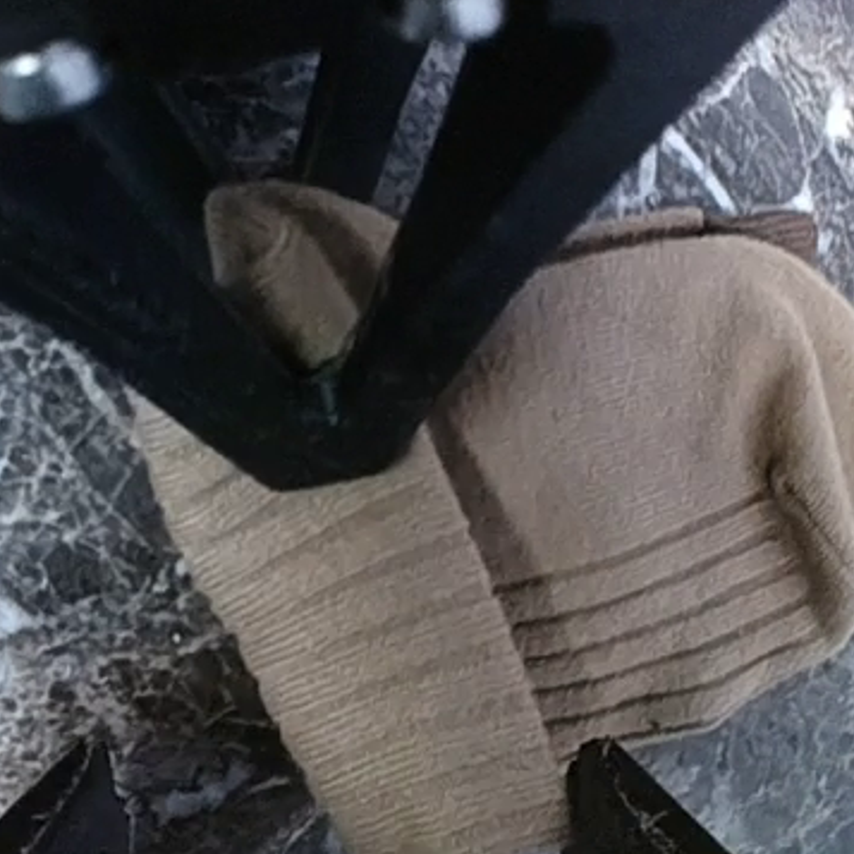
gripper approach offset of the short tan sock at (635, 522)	2.9 cm.
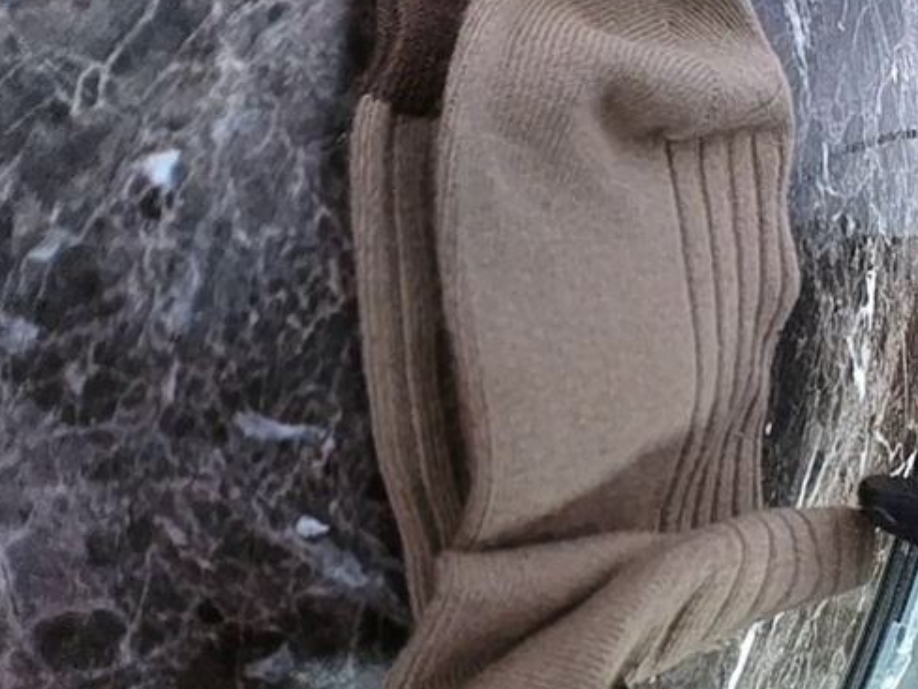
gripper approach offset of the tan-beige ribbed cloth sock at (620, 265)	2.9 cm.
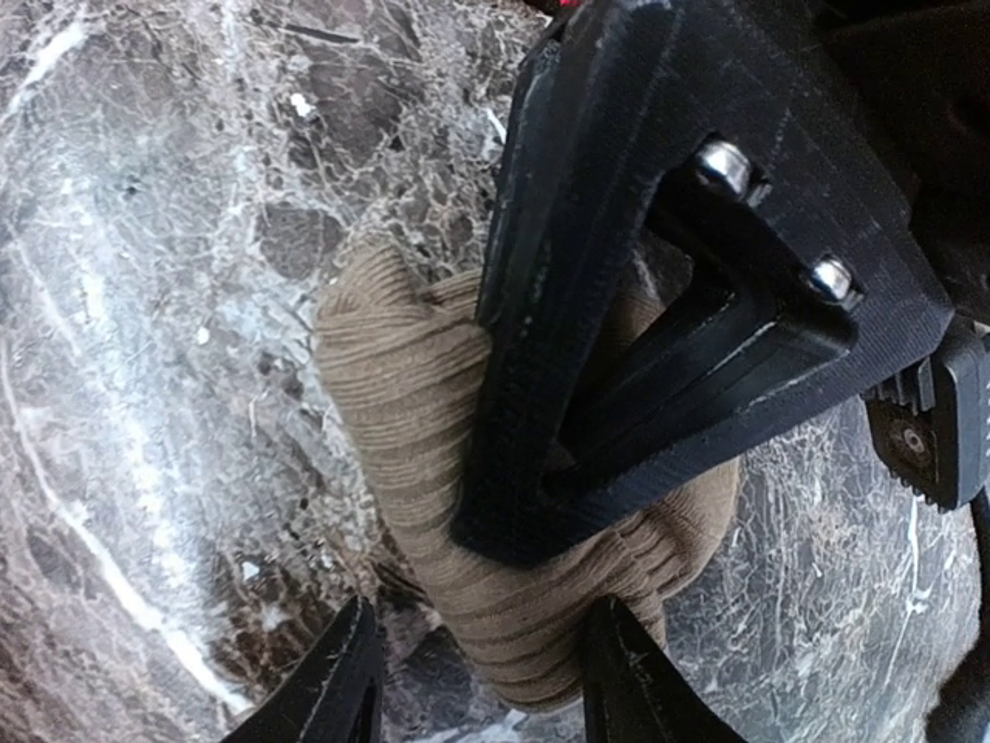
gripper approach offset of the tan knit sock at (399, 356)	1.2 cm.
